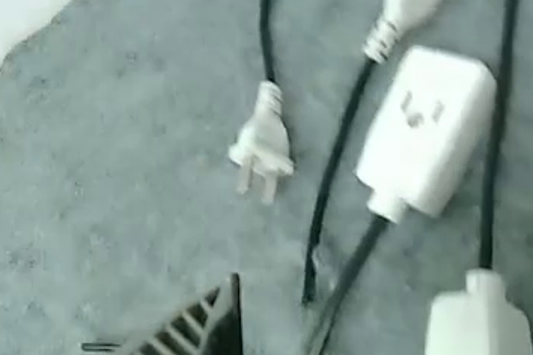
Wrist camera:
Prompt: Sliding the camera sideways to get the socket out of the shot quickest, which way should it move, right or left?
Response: Left

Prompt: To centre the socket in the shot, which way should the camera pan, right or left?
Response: Right

